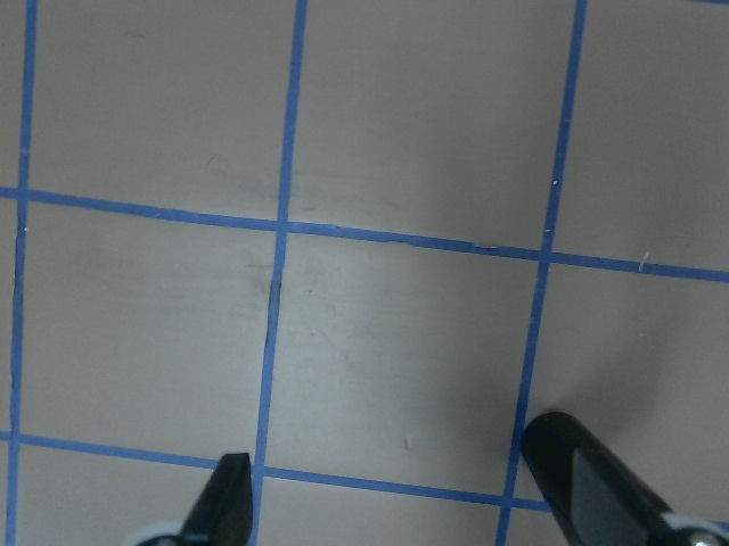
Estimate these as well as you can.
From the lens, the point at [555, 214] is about 473 mm away.
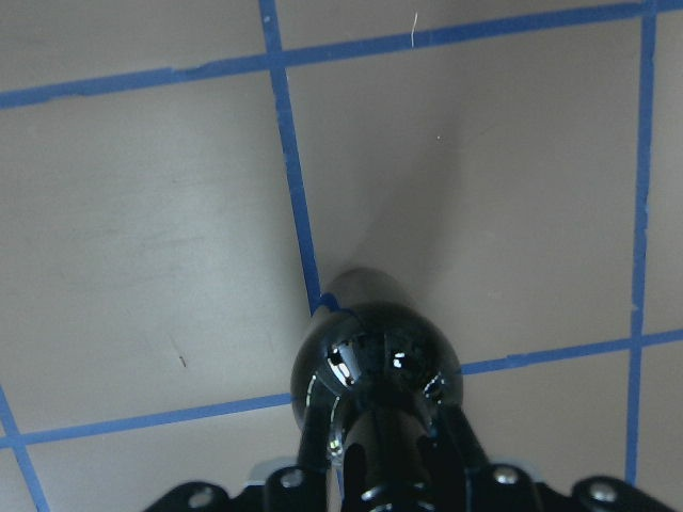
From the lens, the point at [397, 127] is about 326 mm away.
